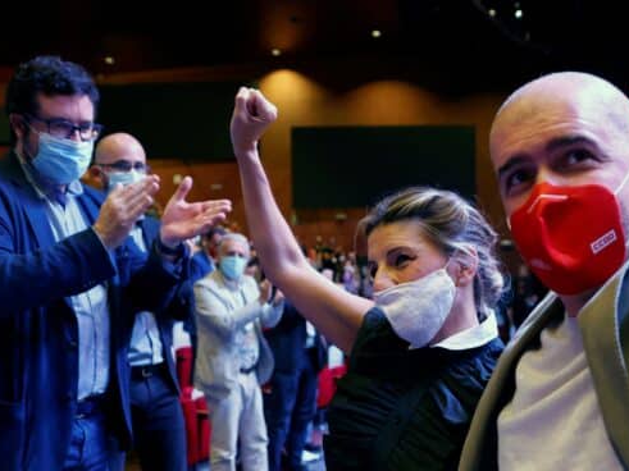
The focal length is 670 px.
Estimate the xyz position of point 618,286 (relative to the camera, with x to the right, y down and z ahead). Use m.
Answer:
(0.33, 0.05, 0.72)

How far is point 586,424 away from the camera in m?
0.77

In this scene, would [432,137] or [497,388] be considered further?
[432,137]

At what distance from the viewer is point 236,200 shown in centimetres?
1182

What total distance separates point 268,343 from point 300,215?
7.22m

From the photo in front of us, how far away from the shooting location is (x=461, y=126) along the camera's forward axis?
11.6 m

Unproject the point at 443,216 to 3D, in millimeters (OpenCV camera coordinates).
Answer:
(272, -39, 1407)

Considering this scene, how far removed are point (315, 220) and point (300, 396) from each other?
7.15m

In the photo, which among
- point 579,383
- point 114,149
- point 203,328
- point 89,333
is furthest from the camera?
point 203,328

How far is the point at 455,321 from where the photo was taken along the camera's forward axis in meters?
1.34

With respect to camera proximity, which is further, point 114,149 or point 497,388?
point 114,149

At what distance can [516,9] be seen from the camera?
7.43 metres

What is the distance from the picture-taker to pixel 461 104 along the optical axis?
38.5ft

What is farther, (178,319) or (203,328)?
(203,328)

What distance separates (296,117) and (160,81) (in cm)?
248

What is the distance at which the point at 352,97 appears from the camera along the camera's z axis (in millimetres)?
11864

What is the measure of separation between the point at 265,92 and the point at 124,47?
2573 mm

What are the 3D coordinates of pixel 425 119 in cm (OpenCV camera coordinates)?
(196, -203, 1175)

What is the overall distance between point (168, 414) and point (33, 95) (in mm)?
964

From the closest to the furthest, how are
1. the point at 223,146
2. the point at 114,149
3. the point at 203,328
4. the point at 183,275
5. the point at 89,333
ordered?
the point at 89,333 < the point at 183,275 < the point at 114,149 < the point at 203,328 < the point at 223,146

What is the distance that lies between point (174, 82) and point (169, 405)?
10054 millimetres

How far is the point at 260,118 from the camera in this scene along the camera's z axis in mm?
1432

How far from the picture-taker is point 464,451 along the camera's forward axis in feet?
3.08
